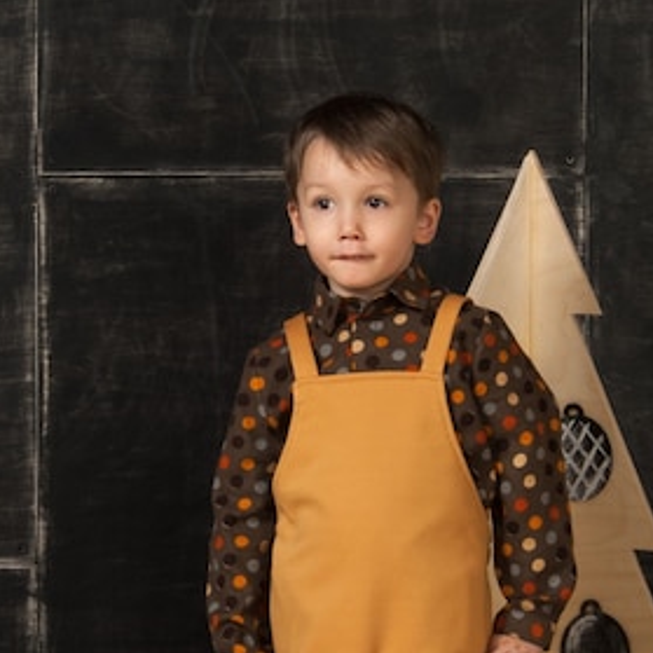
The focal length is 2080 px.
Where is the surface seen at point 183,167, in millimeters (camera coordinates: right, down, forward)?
(-202, -225, 2958)

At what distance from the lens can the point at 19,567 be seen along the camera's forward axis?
2.94 m

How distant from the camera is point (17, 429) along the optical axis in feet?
9.66

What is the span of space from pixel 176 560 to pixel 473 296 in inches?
25.6

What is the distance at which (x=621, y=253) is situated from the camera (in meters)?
2.96

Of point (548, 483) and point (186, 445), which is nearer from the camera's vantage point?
point (548, 483)

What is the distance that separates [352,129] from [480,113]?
705 mm

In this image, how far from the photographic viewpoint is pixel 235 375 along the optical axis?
2.96 m

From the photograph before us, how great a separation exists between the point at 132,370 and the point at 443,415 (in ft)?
2.58

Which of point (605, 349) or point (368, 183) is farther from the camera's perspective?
point (605, 349)

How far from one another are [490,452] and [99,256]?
85 cm

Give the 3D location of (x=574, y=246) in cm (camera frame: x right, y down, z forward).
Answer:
(34, -11, 283)

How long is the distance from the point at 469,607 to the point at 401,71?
97 cm

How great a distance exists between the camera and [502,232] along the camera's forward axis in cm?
260

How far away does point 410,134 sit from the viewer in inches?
91.2

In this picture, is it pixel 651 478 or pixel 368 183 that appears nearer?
pixel 368 183

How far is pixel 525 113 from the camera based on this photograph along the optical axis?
2.97 m

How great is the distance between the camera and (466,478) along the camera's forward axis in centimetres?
229

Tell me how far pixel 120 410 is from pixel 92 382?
0.18 ft

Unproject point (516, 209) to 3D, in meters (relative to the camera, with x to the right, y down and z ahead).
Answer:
(0.24, -0.15, 2.61)

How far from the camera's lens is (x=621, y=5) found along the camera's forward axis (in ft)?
9.76
